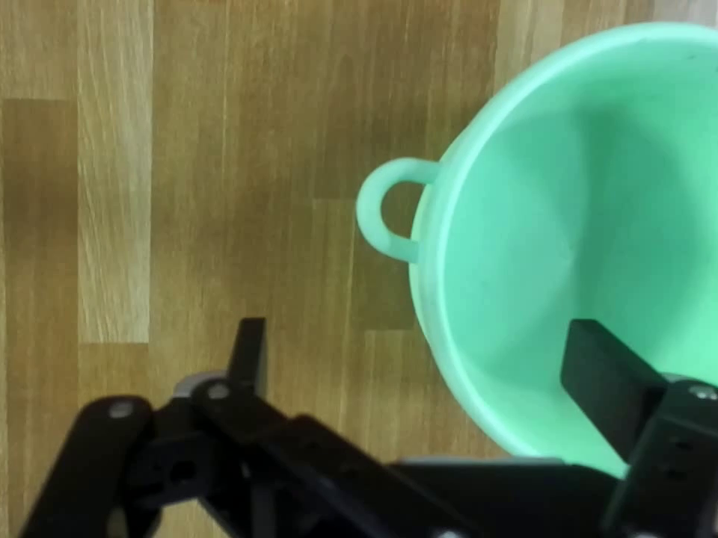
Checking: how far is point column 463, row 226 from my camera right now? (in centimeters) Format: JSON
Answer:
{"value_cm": 23.1}
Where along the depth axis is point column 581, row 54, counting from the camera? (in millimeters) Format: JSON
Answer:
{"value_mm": 173}
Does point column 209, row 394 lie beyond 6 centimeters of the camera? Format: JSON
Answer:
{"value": true}
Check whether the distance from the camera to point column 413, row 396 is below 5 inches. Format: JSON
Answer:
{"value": false}
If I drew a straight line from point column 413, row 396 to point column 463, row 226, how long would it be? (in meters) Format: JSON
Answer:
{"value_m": 0.077}
